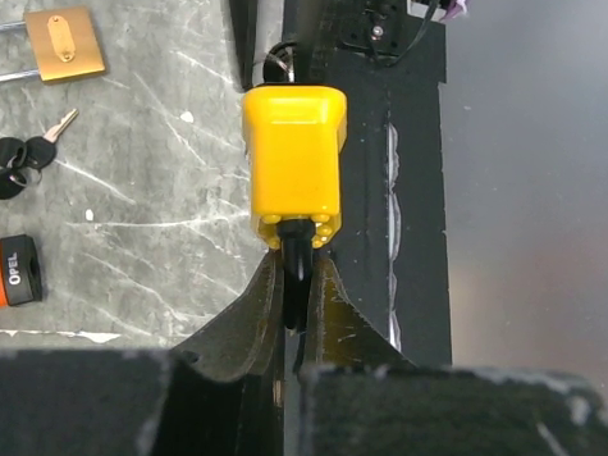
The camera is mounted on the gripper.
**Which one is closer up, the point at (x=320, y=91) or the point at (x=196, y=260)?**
point at (x=320, y=91)

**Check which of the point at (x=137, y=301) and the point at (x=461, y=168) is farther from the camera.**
point at (x=461, y=168)

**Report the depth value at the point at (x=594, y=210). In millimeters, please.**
487

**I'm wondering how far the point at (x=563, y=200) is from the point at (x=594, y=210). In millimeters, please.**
38

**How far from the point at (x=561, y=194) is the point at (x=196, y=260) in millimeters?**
353

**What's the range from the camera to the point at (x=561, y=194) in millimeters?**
480

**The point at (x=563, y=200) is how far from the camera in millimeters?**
479

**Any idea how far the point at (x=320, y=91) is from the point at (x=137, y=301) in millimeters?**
283

